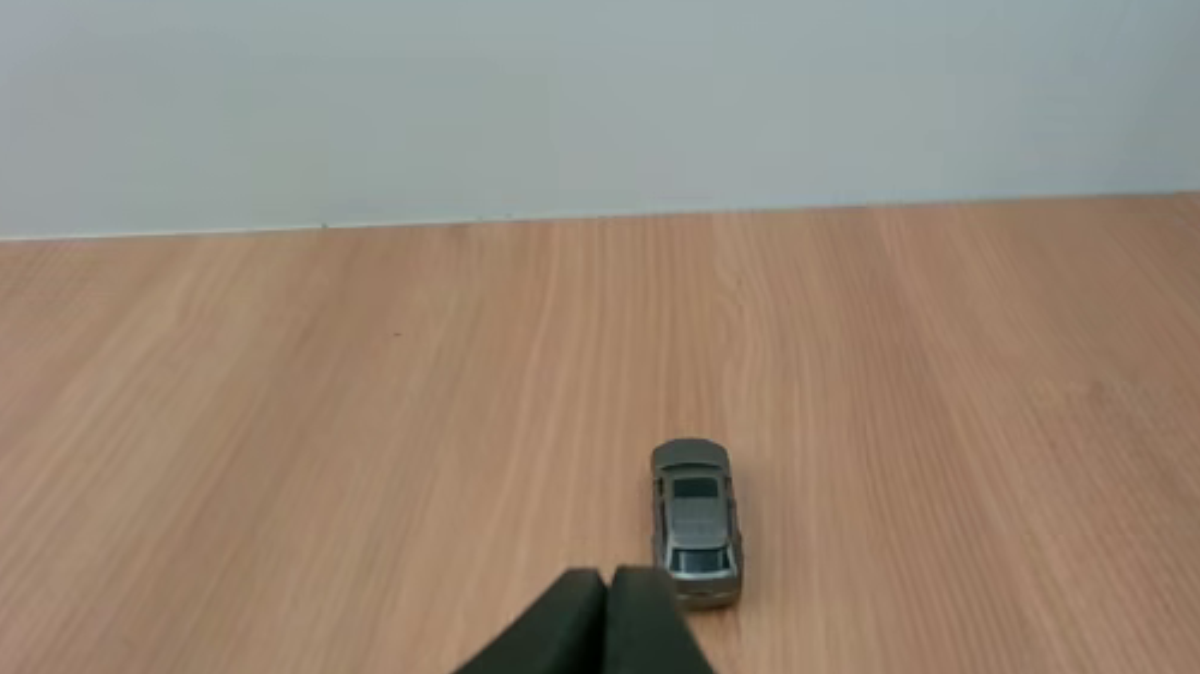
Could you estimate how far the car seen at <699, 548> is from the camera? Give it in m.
0.267
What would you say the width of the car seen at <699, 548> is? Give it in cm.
2.6
